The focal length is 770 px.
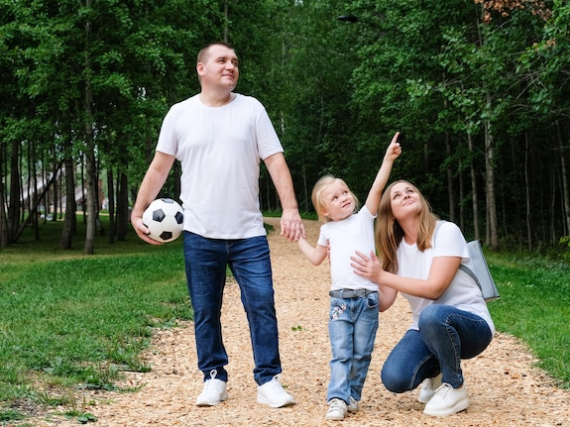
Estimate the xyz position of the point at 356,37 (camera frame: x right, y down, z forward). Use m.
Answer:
(2.59, -6.41, 28.10)

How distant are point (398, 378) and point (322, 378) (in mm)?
1421

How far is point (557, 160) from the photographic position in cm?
2597

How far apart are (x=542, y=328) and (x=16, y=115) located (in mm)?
19120

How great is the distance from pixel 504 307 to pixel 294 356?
3576 millimetres

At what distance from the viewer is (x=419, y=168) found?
30.3 metres

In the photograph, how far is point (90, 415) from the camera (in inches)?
190

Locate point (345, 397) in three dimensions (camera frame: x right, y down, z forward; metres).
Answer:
(0.36, 1.09, 4.59)

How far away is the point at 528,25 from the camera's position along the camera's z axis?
698 inches

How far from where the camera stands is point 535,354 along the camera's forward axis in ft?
21.8

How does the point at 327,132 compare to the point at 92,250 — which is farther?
the point at 327,132

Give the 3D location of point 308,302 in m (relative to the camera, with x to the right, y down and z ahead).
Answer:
(0.34, 1.28, 11.06)

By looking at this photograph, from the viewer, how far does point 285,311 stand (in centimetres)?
1022

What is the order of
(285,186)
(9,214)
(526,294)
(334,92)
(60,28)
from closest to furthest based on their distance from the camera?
(285,186) → (526,294) → (60,28) → (9,214) → (334,92)

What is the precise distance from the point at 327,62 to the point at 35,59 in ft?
65.9

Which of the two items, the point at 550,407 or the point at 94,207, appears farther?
the point at 94,207

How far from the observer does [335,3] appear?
95.8 ft

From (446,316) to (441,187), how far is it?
24086 millimetres

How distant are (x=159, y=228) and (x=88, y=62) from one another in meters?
16.5

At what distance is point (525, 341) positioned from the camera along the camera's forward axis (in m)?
7.31

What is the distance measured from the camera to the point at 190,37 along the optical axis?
21444 millimetres

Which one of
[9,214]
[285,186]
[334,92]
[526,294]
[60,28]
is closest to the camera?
[285,186]

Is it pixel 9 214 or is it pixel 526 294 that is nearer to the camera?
pixel 526 294
